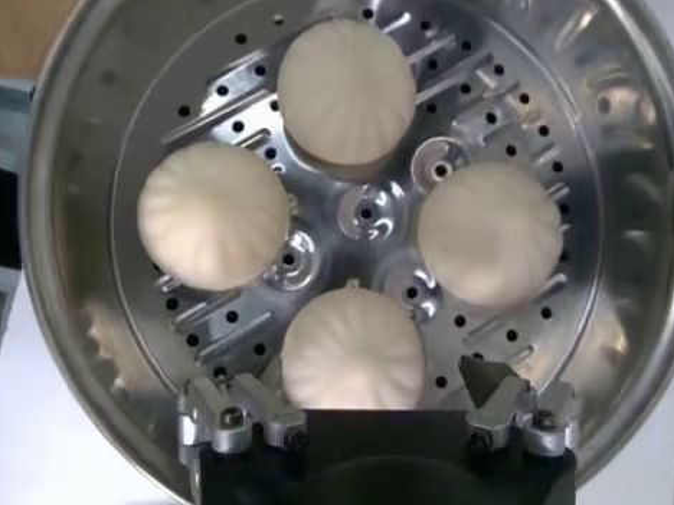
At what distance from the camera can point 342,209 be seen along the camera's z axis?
26.9cm

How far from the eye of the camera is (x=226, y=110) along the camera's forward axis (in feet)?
0.899

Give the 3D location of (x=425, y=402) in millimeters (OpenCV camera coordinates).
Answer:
(50, 84, 262)

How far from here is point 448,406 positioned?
0.262 metres

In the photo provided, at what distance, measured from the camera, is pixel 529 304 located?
0.264m

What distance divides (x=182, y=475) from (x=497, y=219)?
0.176 m

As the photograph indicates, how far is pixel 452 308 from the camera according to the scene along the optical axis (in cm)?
26.5

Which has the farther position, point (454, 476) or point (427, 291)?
point (427, 291)

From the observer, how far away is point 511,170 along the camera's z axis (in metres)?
0.238

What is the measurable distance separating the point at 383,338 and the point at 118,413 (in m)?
0.116

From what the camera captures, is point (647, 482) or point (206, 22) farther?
point (647, 482)

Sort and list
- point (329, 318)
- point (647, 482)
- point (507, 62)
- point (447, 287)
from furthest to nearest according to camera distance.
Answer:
point (647, 482)
point (507, 62)
point (447, 287)
point (329, 318)

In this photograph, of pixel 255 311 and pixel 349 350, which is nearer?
pixel 349 350

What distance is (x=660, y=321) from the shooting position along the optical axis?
19.9 cm

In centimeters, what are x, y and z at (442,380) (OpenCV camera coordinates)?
(6.0, 7.3, 26.5)

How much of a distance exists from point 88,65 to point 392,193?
0.532 ft

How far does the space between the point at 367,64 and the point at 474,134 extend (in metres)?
0.079

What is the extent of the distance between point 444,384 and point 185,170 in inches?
7.05

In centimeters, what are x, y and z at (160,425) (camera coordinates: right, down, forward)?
(-7.8, 7.6, 20.9)

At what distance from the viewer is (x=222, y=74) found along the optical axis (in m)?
0.275

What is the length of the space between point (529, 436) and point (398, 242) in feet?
0.452

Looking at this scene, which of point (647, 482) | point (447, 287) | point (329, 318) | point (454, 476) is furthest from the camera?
point (647, 482)

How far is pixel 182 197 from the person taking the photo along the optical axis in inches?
8.68
